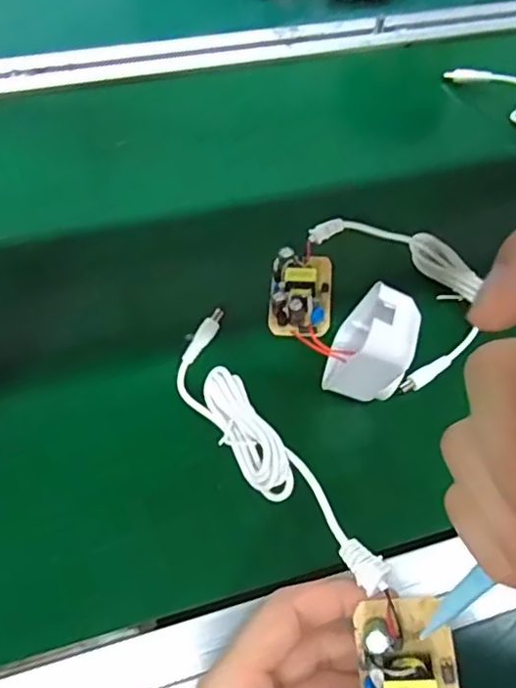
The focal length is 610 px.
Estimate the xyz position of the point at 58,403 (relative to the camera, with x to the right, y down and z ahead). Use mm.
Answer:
(-162, 48, 497)

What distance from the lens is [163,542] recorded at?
1.644 feet

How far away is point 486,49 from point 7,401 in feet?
2.534

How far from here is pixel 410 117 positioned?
94.5cm

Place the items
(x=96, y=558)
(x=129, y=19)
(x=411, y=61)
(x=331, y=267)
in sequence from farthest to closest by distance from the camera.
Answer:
(x=411, y=61)
(x=129, y=19)
(x=96, y=558)
(x=331, y=267)

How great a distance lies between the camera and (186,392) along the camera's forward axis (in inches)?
13.73

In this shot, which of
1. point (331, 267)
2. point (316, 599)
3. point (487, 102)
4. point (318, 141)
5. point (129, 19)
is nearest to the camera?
point (316, 599)

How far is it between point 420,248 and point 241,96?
2.213 ft

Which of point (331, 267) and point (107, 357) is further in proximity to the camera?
point (107, 357)

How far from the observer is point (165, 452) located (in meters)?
0.526

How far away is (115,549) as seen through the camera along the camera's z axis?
480 millimetres

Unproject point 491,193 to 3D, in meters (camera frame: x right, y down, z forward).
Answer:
(0.184, -0.119, 0.479)

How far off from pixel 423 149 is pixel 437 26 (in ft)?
1.380

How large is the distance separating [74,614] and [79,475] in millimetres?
101

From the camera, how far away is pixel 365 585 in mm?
248

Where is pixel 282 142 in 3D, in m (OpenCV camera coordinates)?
(0.042, -0.335, 1.014)

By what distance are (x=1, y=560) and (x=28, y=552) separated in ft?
0.067

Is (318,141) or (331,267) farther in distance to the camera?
(318,141)

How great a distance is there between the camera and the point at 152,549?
49.5cm

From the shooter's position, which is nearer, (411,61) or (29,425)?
(29,425)

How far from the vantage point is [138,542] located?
0.491 m

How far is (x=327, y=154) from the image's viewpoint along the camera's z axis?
1.013 meters

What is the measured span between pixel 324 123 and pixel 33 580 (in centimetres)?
80.9
